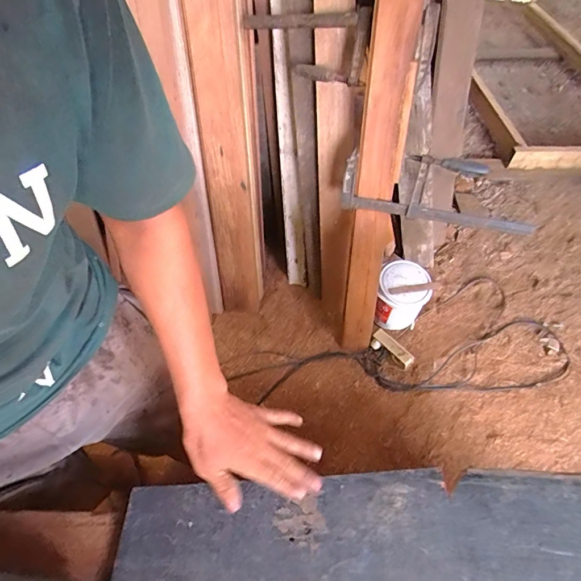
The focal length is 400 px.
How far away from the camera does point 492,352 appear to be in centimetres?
140.0

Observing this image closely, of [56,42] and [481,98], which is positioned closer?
[56,42]

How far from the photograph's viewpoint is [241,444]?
0.49 m

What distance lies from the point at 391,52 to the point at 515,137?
56.85 inches

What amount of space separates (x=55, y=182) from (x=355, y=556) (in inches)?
19.70

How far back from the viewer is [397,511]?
0.51 metres

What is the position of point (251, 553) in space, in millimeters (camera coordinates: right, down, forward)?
(-46, 314, 473)

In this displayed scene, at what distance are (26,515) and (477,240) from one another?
1713 mm

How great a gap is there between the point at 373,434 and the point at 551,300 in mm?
948

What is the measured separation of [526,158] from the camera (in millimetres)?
2009

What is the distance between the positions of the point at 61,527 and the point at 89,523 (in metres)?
0.03

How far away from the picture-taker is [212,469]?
48.0cm

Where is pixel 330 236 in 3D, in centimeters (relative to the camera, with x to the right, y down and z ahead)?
(13.2, -18.1, 132.6)

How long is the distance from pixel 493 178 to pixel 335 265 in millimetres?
1294

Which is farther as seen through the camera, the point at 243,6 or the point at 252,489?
the point at 243,6

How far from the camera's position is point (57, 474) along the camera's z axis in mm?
627

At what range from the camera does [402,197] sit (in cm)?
148.2

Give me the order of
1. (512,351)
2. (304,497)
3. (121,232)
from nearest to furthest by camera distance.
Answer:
1. (121,232)
2. (304,497)
3. (512,351)

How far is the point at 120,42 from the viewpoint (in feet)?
0.81

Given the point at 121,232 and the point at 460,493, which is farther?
the point at 460,493

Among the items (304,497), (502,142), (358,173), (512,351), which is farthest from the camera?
(502,142)

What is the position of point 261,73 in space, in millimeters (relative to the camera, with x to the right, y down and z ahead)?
(-94, -715, 1306)

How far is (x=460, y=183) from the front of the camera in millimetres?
2006
